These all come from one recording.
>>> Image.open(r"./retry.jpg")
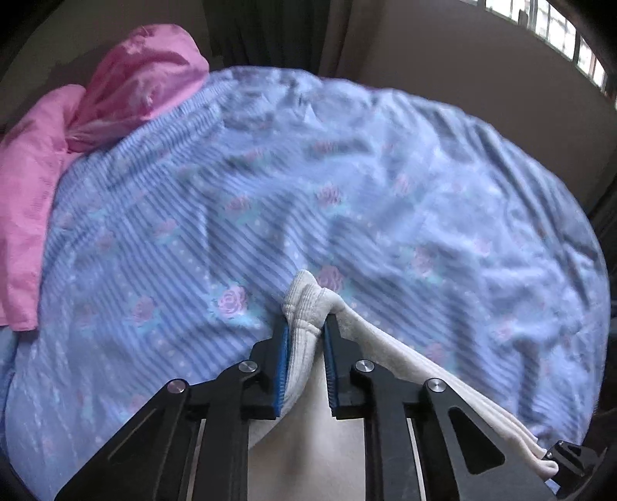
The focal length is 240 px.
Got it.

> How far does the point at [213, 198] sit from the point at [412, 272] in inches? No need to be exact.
6 inches.
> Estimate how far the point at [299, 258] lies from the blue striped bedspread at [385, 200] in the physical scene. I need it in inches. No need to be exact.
3 inches.
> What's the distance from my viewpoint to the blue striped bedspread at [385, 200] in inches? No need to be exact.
7 inches.
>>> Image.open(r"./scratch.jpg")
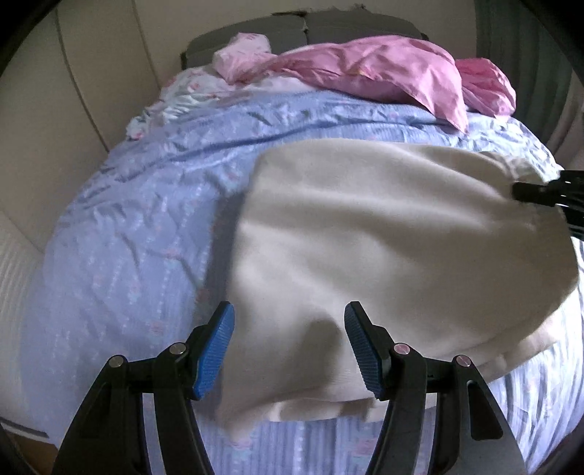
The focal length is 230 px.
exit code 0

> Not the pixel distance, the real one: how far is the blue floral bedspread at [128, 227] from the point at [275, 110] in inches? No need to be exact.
13 inches.
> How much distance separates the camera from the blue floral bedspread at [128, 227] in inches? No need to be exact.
11 inches.
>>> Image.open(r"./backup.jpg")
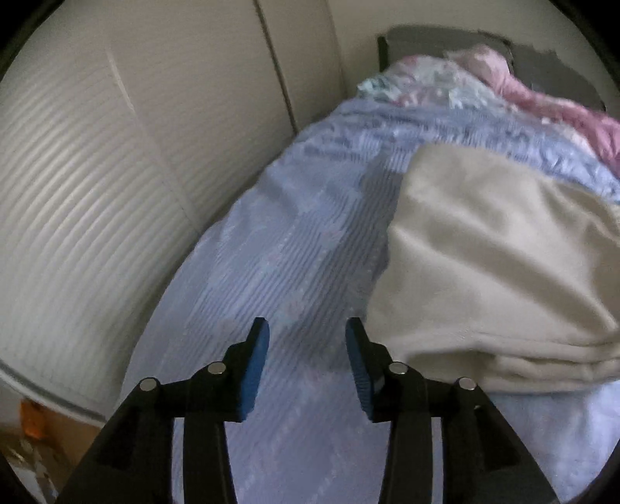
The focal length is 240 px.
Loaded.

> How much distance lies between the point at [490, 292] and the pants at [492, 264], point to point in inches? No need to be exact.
1 inch.
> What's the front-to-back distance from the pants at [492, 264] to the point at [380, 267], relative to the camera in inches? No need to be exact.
3 inches.
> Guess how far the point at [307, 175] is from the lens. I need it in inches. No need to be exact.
13 inches.
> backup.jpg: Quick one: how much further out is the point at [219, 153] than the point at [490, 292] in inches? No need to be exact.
30 inches.
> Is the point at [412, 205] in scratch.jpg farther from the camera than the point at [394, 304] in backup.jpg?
Yes.
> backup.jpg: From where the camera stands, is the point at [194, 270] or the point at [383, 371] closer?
The point at [383, 371].
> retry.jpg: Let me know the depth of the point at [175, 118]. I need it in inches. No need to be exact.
10 inches.
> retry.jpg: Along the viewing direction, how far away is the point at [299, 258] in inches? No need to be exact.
6 inches.
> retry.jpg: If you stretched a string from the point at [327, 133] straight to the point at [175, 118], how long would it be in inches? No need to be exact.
9 inches.
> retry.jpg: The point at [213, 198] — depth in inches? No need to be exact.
7 inches.
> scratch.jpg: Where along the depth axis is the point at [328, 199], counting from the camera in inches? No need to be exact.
7 inches.
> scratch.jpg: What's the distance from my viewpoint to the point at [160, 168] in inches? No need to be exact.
14 inches.
